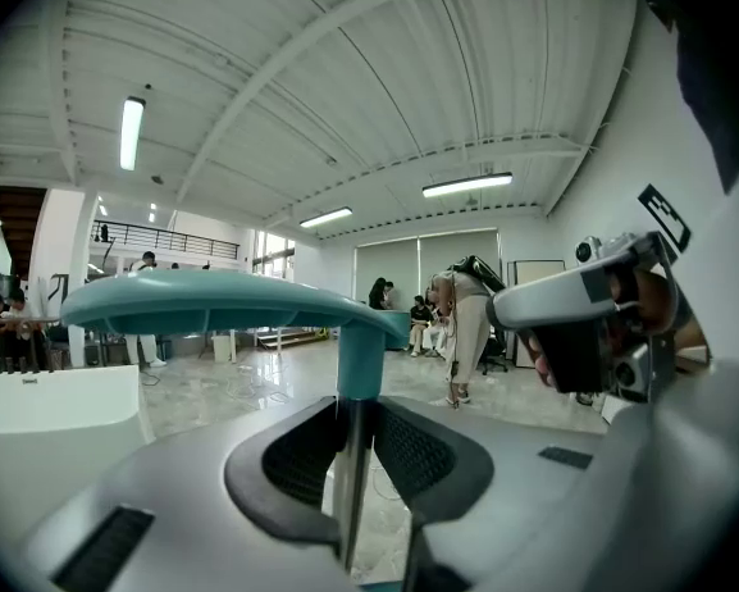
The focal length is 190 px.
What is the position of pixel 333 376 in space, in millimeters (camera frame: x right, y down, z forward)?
(-485, 1105, 2500)

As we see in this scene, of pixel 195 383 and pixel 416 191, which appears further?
pixel 416 191

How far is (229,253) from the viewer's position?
616.9 centimetres

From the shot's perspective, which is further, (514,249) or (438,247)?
(438,247)

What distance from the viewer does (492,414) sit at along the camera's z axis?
1.47 metres

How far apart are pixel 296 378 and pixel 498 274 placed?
4.11 meters

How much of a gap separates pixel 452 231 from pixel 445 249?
1.392ft

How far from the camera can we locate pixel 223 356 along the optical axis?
256.8 cm

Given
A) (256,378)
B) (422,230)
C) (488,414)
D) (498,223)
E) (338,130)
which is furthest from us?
(422,230)

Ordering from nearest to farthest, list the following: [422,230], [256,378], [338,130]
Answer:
[338,130] → [256,378] → [422,230]

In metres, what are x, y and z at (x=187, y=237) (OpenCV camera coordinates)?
(-6.277, -2.107, 4.979)

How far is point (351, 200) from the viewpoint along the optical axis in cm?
341.8

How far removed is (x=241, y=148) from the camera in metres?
1.78

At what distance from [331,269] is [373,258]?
1304 mm

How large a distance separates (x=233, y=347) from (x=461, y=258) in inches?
182.78

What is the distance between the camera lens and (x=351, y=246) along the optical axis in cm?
512.8

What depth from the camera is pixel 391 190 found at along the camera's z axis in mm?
3090

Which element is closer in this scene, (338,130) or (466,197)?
(338,130)

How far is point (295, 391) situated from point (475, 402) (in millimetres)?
1945

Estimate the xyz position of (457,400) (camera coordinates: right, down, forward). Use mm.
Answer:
(882, 1018, 1683)

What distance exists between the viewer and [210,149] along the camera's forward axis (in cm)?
147.4

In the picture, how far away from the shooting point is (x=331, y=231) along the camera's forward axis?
4962mm

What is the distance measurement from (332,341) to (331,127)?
439.0 cm
